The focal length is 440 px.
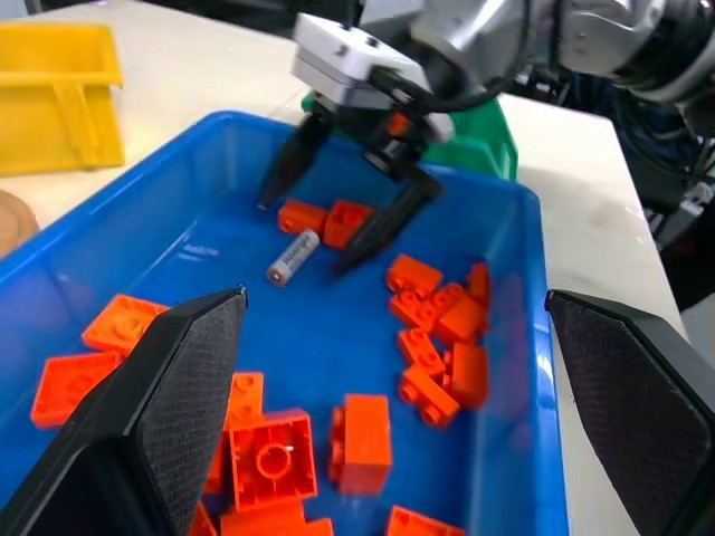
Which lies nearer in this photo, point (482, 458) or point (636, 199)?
point (482, 458)

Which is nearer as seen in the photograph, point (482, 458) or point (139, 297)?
point (482, 458)

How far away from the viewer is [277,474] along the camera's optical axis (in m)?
0.17

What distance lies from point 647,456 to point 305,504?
0.15 m

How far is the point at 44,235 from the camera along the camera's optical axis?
19.4 centimetres

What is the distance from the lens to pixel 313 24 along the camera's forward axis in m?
0.20

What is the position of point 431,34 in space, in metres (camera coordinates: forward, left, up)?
(0.234, -0.041, 0.128)

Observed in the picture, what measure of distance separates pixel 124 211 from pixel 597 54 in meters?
0.29

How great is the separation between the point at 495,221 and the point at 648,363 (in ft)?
0.82

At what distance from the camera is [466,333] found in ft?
0.80

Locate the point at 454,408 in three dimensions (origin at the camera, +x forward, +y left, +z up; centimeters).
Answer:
(20.8, -4.7, -6.5)

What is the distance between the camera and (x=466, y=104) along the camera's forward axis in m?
0.22

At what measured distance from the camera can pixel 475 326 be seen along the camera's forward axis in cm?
24.9

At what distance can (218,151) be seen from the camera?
12.30 inches

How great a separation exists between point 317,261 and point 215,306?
8.10 inches

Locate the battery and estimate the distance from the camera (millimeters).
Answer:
(294,257), 270 millimeters

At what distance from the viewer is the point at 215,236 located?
29.6 cm
